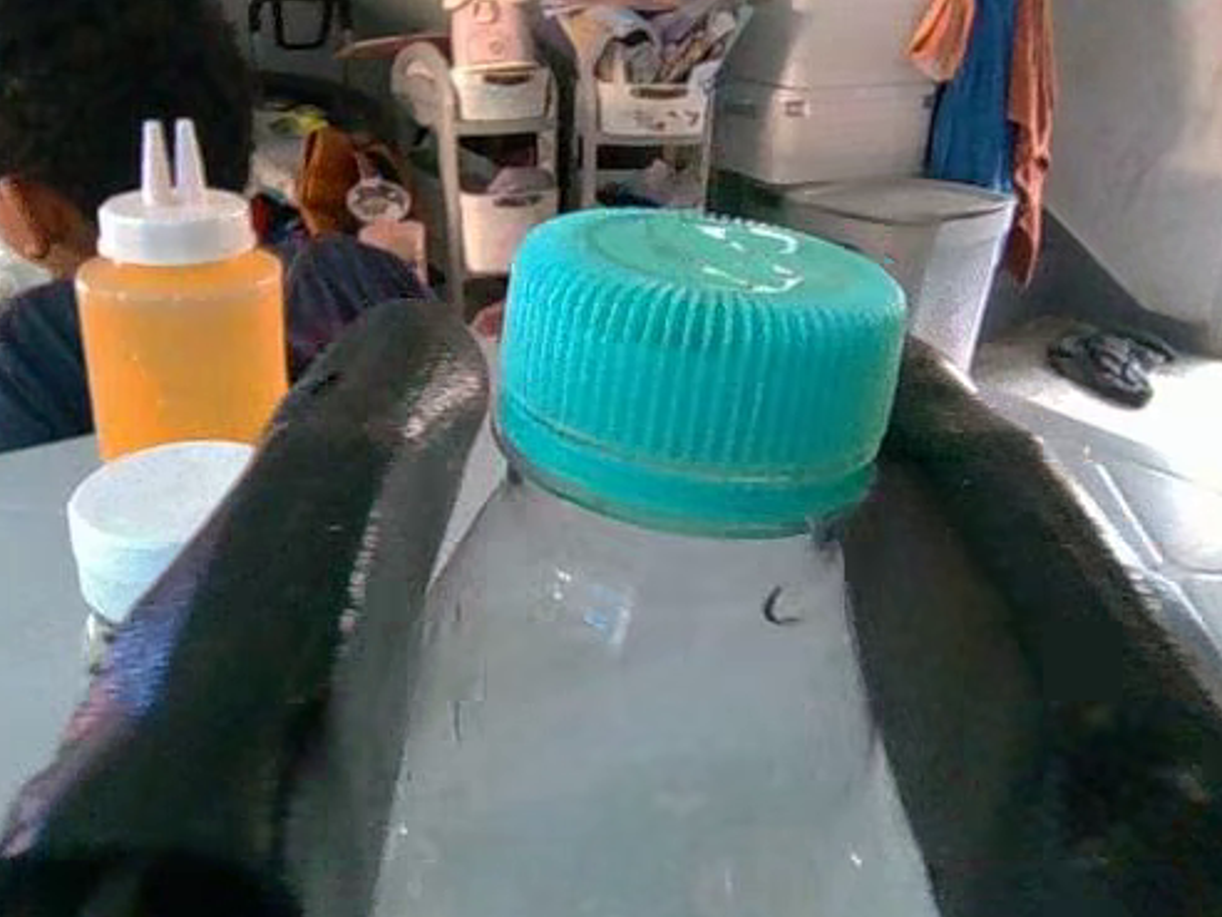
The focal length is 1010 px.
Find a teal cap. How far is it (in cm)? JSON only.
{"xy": [701, 366], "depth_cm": 6.7}
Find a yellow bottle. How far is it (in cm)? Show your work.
Position in the image: (182, 299)
Endpoints: (80, 296), (282, 272)
Size in pixels = √((282 − 80)² + (296 − 272)²) = 203 px
Physical size ≈ 5.4 cm
Depth = focal length × physical size / size in pixels = 1010 × 5.4 / 203 = 26.9 cm
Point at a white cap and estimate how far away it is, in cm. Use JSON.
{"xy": [165, 224], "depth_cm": 27.6}
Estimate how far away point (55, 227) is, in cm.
66.7
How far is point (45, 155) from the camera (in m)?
0.646
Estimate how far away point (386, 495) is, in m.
0.066
